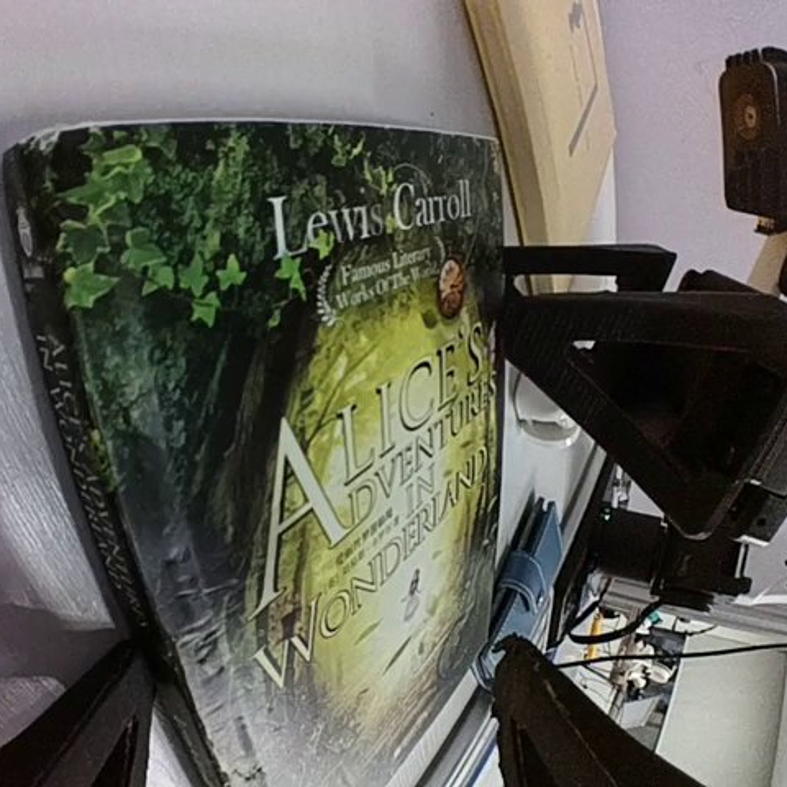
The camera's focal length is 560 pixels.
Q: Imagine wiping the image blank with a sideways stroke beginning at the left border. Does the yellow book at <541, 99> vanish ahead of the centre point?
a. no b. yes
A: a
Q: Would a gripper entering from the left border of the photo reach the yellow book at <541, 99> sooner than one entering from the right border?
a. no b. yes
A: a
